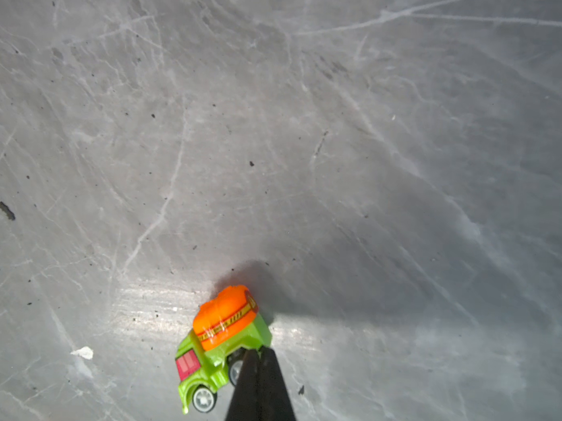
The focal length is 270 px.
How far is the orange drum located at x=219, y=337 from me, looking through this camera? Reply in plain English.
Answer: From the viewpoint of this photo, the orange drum located at x=219, y=337 is 12.0 centimetres away.
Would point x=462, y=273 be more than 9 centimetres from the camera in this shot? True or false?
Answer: true
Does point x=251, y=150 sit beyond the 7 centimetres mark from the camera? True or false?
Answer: true
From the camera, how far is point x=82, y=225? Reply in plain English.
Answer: The distance from the camera to point x=82, y=225 is 14.3 centimetres.
